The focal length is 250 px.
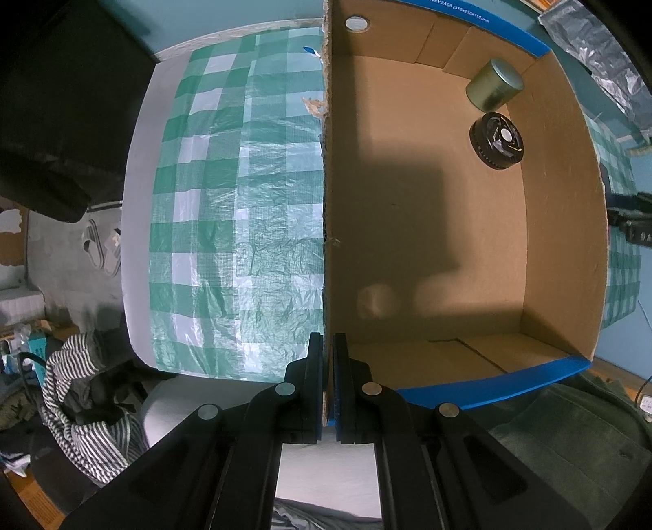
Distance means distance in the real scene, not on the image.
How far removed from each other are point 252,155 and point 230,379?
21.0 cm

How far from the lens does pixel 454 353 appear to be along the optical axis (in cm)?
17.6

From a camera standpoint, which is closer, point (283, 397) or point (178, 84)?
point (283, 397)

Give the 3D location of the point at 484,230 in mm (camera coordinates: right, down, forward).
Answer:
(153, -42, 201)

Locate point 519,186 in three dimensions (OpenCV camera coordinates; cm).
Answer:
(21.2, -9.6, 19.7)

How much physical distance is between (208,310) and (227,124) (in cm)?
17.7

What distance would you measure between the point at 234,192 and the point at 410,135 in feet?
0.549

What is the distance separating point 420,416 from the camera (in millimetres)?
69

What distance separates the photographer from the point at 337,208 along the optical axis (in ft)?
0.657

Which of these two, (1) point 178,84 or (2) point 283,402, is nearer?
(2) point 283,402

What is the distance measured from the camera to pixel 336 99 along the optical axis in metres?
0.192

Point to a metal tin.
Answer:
[494, 85]

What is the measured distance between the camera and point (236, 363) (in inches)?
8.36

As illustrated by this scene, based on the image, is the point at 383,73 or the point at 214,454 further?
the point at 383,73

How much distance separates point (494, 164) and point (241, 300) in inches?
10.78

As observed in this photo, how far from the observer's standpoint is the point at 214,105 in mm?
193

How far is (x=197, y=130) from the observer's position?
0.195 metres

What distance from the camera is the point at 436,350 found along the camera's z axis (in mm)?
187

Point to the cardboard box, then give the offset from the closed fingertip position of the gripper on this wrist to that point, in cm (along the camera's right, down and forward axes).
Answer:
[428,228], offset (9.1, -7.4, 7.1)
